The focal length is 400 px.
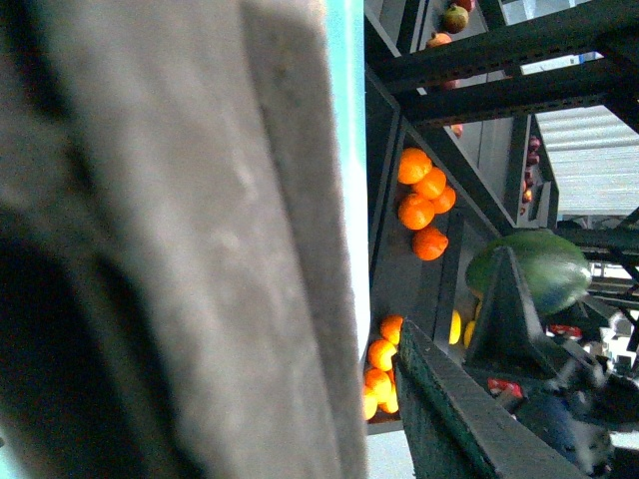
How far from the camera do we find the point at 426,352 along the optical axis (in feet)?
0.276

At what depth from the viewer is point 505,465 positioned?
5.8 cm

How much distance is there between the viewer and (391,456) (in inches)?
2.28

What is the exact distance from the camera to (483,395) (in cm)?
7.1

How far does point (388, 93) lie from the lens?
0.916 meters

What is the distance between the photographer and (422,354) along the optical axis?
0.273ft
